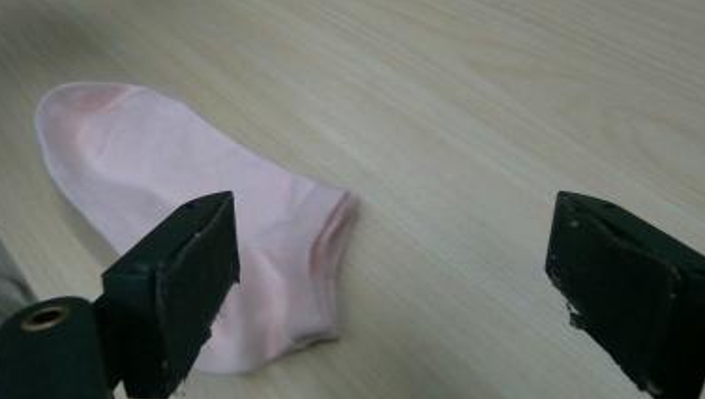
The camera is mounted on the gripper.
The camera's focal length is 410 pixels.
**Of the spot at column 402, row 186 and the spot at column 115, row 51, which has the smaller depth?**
spot at column 402, row 186

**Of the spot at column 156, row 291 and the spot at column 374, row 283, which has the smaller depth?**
spot at column 156, row 291

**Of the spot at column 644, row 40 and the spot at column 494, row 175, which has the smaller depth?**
spot at column 494, row 175

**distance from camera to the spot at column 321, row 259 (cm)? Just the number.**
18.4

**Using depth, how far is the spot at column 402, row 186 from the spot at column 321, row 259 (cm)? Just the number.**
5.3

